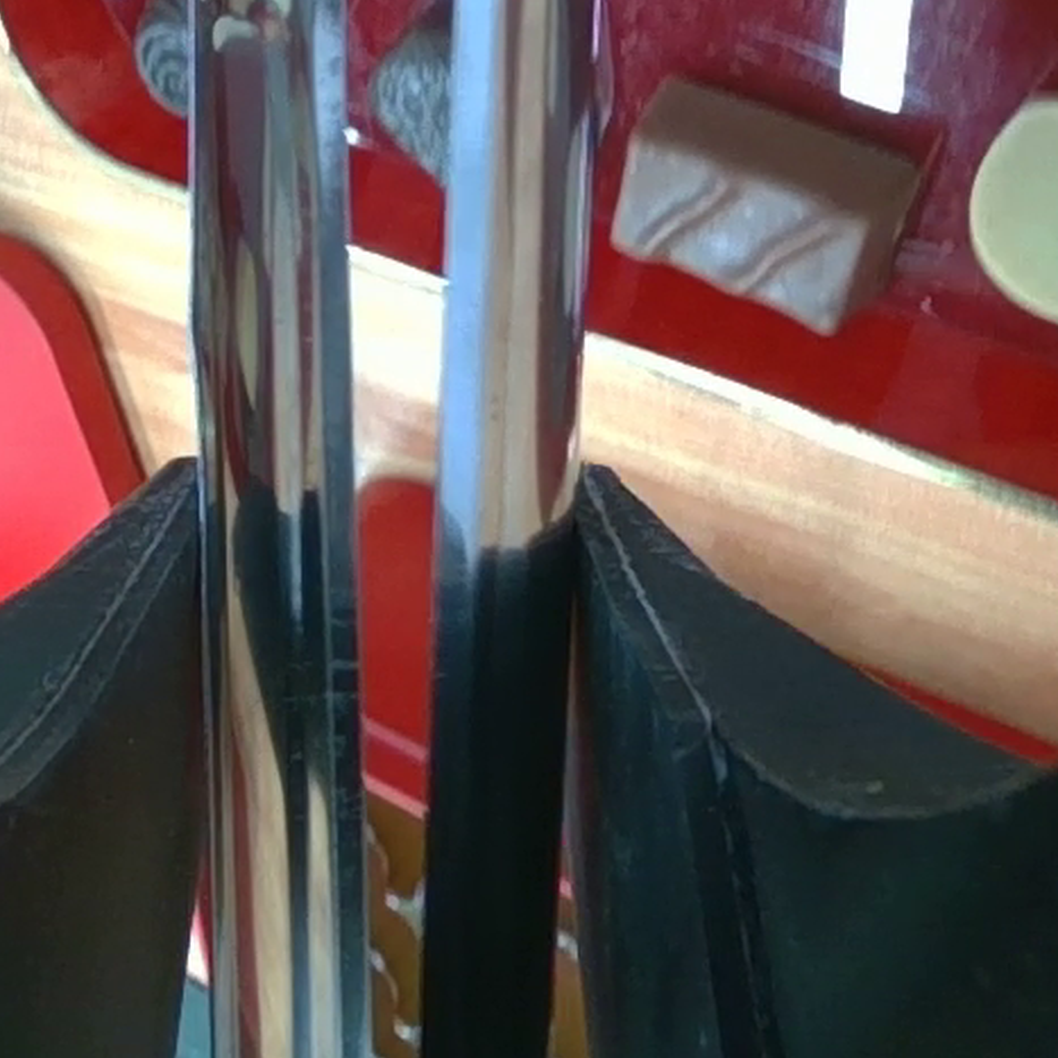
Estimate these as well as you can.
1. How much is the width of the chocolate at (760, 202)?
2.3 centimetres.
2. So how long's the chocolate at (760, 202)?
3.5 centimetres.
